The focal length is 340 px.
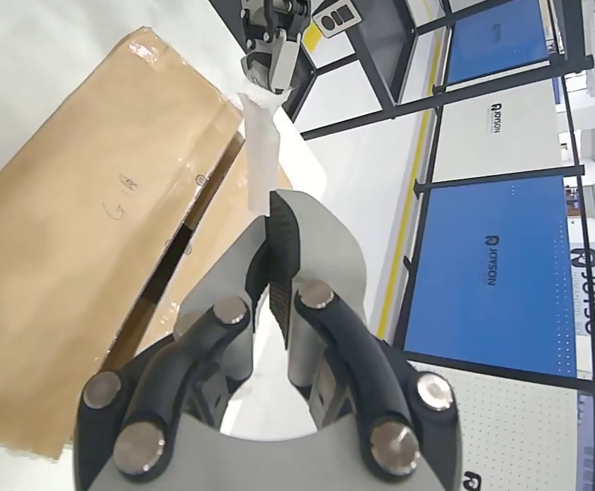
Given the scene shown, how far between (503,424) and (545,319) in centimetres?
62.3

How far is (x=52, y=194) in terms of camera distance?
0.714 ft

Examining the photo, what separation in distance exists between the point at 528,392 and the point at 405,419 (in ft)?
7.73

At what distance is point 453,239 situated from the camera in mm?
2590

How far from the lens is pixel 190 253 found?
0.30 metres

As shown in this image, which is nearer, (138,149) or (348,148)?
(138,149)

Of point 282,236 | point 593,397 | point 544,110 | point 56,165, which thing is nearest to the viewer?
point 282,236

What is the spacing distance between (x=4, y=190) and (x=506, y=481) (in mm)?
2318

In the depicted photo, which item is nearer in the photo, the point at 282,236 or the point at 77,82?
the point at 282,236

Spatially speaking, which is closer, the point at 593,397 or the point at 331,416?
the point at 331,416

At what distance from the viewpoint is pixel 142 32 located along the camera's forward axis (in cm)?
26.2

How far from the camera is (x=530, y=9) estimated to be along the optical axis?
2.85 metres

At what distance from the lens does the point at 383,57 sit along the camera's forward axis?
72.7cm

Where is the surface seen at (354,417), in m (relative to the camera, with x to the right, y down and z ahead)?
(0.010, 0.032, 0.068)

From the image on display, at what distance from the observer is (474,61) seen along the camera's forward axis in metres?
2.99

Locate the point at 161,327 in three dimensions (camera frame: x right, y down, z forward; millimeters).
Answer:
(-111, 68, 279)

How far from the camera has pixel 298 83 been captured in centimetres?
96.0

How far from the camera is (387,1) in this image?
2.502 feet

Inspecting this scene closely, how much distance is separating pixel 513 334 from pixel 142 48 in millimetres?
2406

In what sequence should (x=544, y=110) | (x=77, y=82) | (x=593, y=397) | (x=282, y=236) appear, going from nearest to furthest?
(x=282, y=236) < (x=77, y=82) < (x=593, y=397) < (x=544, y=110)

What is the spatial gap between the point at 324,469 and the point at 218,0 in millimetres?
927

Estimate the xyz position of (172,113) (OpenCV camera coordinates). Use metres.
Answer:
(-0.111, -0.111, 0.280)

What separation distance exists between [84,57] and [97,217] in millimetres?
271
